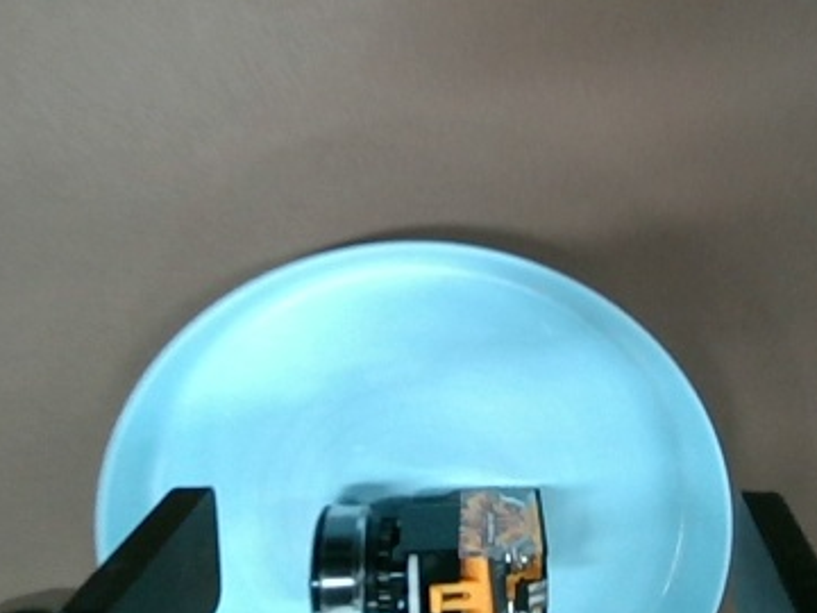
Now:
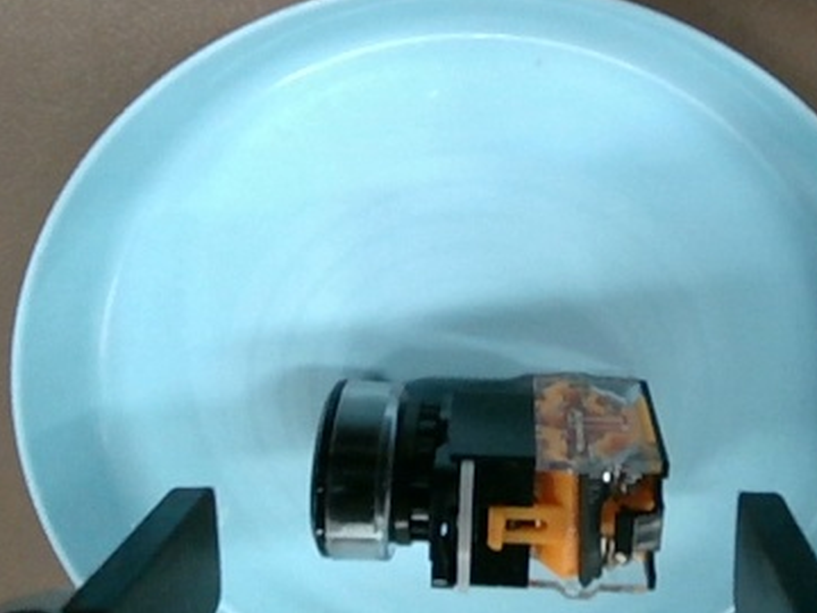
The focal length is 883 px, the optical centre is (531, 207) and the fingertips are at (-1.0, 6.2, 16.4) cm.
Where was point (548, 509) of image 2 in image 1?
[470, 584]
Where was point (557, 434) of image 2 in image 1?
[474, 532]
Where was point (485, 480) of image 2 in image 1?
[426, 567]
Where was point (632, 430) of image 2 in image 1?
[526, 525]
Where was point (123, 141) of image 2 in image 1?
[178, 354]
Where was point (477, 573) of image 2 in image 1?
out of view
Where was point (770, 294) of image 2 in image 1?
[625, 438]
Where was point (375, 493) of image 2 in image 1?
[353, 583]
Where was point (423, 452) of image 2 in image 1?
[384, 552]
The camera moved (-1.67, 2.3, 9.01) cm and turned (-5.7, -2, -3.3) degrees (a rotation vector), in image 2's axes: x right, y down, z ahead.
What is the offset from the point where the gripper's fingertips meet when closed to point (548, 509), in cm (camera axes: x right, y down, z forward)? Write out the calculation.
Same point in image 1: (470, 584)
Lens distortion: small
Without the rotation = (470, 584) rotated by (5.7, 2, 3.3) degrees = (484, 480)
Shift in x = 484 − 548 = -64 px
Pixels from centre = 484 − 531 = -47 px
Depth = (focal length × move right − pixels from centre × move ahead) / shift = (883 × (-1.67) − (-47) × 9.01) / (-64) = (-1474.61 − (-423.47)) / (-64) = -1051.14 / (-64) = 16.4 cm
Right of the camera = (x − centre x) × depth / focal length = (548 − 531) × 16.4 / 883 = 0.3 cm
Down from the camera = (y − centre y) × depth / focal length = (509 − 207) × 16.4 / 883 = 5.6 cm
From the fingertips = (right, down, depth) − fingertips = (0.3, 5.6, 16.4) − (-1.0, 6.2, 16.4) = (1.3, -0.6, 0.0) cm
Between the fingers? yes
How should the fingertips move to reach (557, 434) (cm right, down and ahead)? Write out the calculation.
Same point in image 1: (474, 532)
Lens distortion: small
Without the rotation = (474, 532) rotated by (5.7, 2, 3.3) degrees = (491, 432)
Shift in x = 491 − 557 = -66 px
Pixels from centre = 491 − 531 = -40 px
Depth = (focal length × move right − pixels from centre × move ahead) / shift = (883 × (-1.67) − (-40) × 9.01) / (-66) = (-1474.61 − (-360.4)) / (-66) = -1114.21 / (-66) = 16.9 cm
Right of the camera = (x − centre x) × depth / focal length = (557 − 531) × 16.9 / 883 = 0.5 cm
Down from the camera = (y − centre y) × depth / focal length = (434 − 207) × 16.9 / 883 = 4.3 cm
From the fingertips = (right, down, depth) − fingertips = (0.5, 4.3, 16.9) − (-1.0, 6.2, 16.4) = (1.5, -1.9, 0.5) cm
Between the fingers? no
